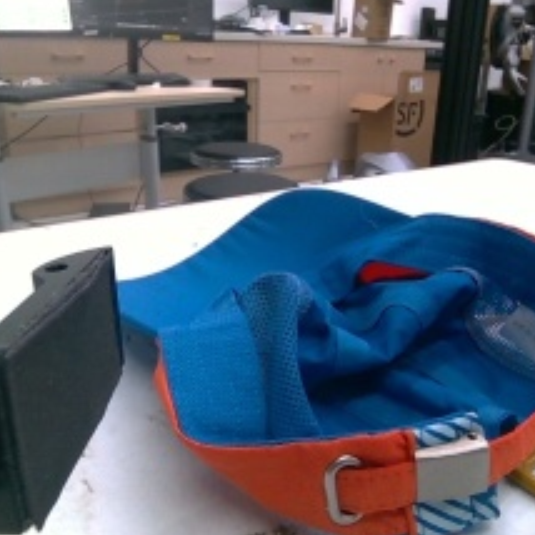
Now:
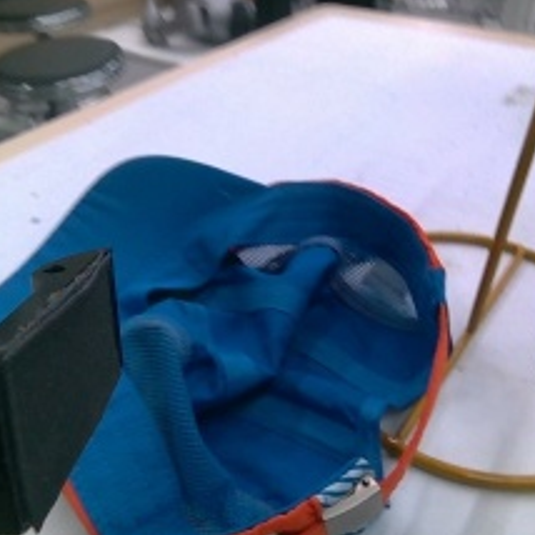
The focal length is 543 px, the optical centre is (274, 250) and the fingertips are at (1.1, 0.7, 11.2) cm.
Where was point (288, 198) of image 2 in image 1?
[433, 228]
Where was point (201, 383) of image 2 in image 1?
[310, 348]
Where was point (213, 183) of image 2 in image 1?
[362, 214]
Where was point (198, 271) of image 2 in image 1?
[331, 290]
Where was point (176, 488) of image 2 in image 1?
[261, 421]
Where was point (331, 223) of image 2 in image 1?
[474, 261]
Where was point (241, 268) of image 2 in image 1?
[374, 285]
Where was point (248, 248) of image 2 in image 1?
[385, 265]
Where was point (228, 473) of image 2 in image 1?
[318, 423]
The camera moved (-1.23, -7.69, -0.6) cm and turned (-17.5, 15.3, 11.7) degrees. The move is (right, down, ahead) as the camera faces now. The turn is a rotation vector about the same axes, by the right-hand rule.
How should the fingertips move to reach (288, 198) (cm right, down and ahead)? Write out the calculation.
Same point in image 1: (433, 228)
Lens distortion: small
Corrected for the turn = (433, 228) rotated by (17.5, -15.3, -11.7) degrees = (264, 40)
Disparity in y = 40 - 198 = -158 px
Pixels from centre = 40 - 250 = -210 px
Depth = (focal length * move down - pixels from centre * move ahead) / disparity = (543 * (-7.69) - (-210) * (-0.6)) / (-158) = (-4175.67 - 126) / (-158) = -4301.67 / (-158) = 27.2 cm
Right of the camera = (x - centre x) * depth / focal length = (288 - 274) * 27.2 / 543 = 0.7 cm
Down from the camera = (y - centre y) * depth / focal length = (198 - 250) * 27.2 / 543 = -2.6 cm
From the fingertips = (right, down, depth) - fingertips = (0.7, -2.6, 27.2) - (1.1, 0.7, 11.2) = (-0.4, -3.3, 16.0) cm
Is that point where the fingertips would close? no
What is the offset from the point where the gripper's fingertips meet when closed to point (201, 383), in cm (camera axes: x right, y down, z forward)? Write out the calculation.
Same point in image 1: (310, 348)
Lens distortion: small
Corrected for the turn = (310, 348) rotated by (17.5, -15.3, -11.7) degrees = (166, 187)
Disparity in y = 187 - 383 = -196 px
Pixels from centre = 187 - 250 = -63 px
Depth = (focal length * move down - pixels from centre * move ahead) / disparity = (543 * (-7.69) - (-63) * (-0.6)) / (-196) = (-4175.67 - 37.8) / (-196) = -4213.47 / (-196) = 21.5 cm
Right of the camera = (x - centre x) * depth / focal length = (201 - 274) * 21.5 / 543 = -2.9 cm
Down from the camera = (y - centre y) * depth / focal length = (383 - 250) * 21.5 / 543 = 5.3 cm
From the fingertips = (right, down, depth) - fingertips = (-2.9, 5.3, 21.5) - (1.1, 0.7, 11.2) = (-4.0, 4.6, 10.3) cm
Is that point where the fingertips would close? no
